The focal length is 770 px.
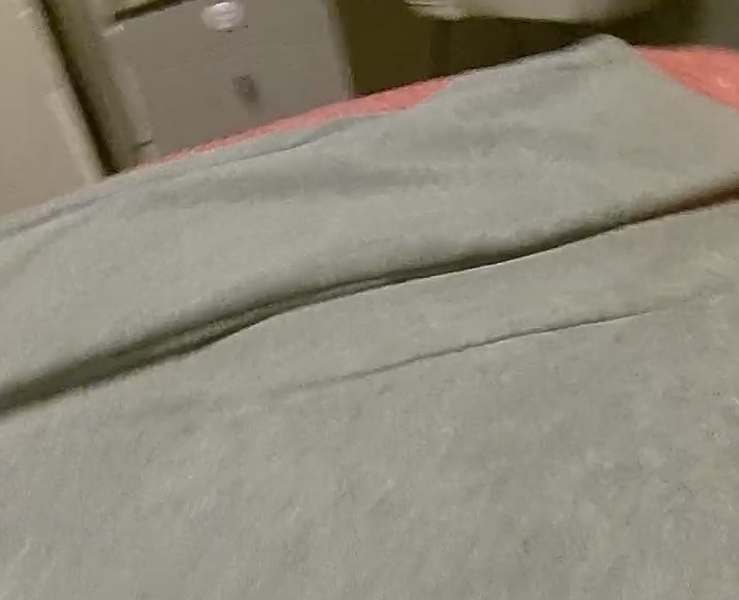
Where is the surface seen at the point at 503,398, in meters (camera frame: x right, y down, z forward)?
(0.051, 0.036, 0.290)

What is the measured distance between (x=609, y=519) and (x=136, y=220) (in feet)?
1.026

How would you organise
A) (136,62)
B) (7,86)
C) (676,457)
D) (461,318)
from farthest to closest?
(7,86)
(136,62)
(461,318)
(676,457)

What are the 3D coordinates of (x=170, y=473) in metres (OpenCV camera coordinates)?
(-0.073, 0.063, 0.274)

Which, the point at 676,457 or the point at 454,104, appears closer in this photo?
the point at 676,457

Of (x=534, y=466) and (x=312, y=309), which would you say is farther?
(x=312, y=309)

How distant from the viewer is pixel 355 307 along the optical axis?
35.4 centimetres

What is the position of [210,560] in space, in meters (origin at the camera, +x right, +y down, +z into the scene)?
(-0.051, 0.084, 0.239)

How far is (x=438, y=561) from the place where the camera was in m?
0.229

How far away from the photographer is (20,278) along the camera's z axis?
39.8cm

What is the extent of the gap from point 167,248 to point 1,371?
4.45 inches

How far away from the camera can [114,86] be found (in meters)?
1.543

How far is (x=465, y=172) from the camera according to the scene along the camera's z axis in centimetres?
44.6

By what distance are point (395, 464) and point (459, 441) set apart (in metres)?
0.025

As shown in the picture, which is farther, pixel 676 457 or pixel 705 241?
pixel 705 241

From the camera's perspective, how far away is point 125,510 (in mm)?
261

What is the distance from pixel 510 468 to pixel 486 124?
30.1cm

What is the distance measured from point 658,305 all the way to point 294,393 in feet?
0.532

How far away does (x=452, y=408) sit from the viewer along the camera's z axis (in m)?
0.289

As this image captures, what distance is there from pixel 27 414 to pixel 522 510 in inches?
8.15

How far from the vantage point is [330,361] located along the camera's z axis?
32.1 cm

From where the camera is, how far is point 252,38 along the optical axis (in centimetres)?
140.5

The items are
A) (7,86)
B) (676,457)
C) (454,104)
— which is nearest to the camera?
(676,457)
